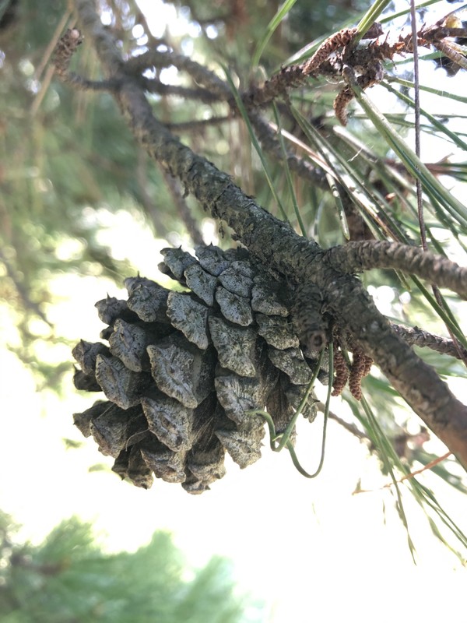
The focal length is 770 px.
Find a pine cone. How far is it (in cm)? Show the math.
Location: (192, 370)
Edge pixels: (113, 468), (272, 276)
Span in the image = √((272 − 113)² + (468 − 276)²) = 249 px
True span ≈ 7.3 cm
Distance = focal length × true span / span in the image = 770 × 7.3 / 249 = 22.6 cm
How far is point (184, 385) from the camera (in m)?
0.218
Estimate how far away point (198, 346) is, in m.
0.225
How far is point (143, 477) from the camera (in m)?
0.237
